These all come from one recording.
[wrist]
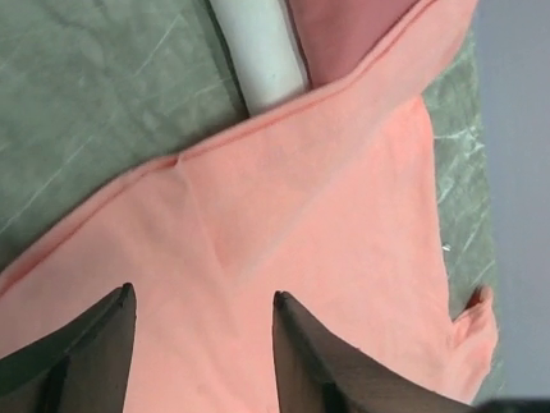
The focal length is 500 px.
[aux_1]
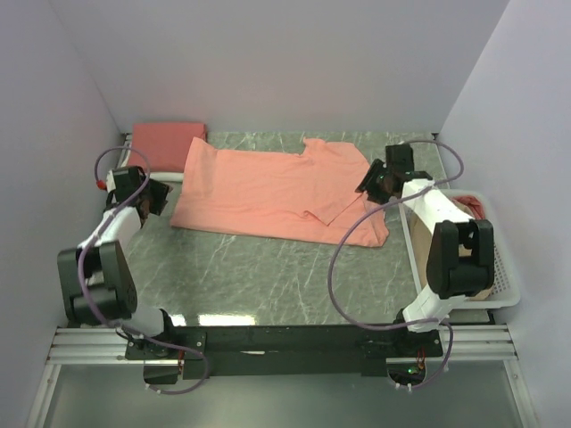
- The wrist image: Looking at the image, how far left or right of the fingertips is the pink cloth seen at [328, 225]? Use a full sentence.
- Compared with the fingertips, the pink cloth seen at [328, 225] sits off to the side by 75 mm to the right.
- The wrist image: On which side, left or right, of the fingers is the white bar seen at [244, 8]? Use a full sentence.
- The lateral correction needed for the white bar seen at [244, 8] is to the right.
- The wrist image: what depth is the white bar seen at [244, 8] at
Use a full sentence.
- The estimated depth of the white bar seen at [244, 8] from the camera is 212 mm.
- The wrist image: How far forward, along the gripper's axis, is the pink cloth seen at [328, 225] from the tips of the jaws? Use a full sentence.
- The approach depth from the fingertips to the pink cloth seen at [328, 225] is about 145 mm.
